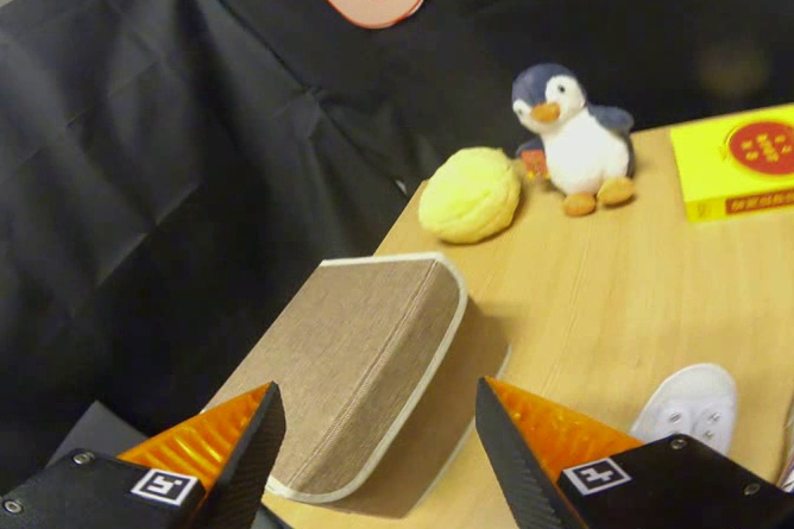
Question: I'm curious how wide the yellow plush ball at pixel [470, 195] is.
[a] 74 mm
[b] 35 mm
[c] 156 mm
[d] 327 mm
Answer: c

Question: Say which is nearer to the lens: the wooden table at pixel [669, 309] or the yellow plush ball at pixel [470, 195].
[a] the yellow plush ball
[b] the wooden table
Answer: b

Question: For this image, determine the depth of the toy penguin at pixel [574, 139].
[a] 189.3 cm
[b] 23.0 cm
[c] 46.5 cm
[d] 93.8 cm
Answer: c

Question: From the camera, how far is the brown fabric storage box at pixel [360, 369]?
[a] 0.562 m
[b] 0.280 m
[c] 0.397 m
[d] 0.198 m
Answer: b

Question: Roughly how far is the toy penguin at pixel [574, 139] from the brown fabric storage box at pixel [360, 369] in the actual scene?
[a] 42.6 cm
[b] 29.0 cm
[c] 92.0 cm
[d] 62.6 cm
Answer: a

